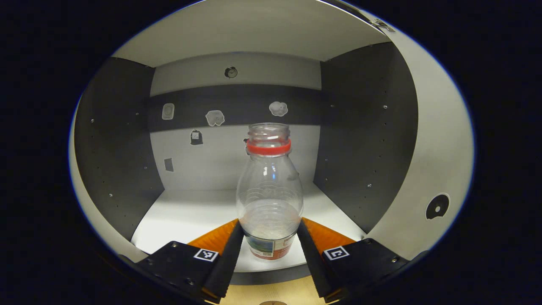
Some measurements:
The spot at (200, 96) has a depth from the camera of 28.3 cm.
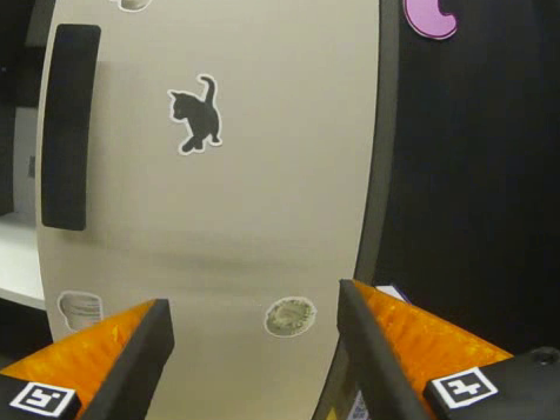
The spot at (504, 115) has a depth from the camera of 84.2 cm.
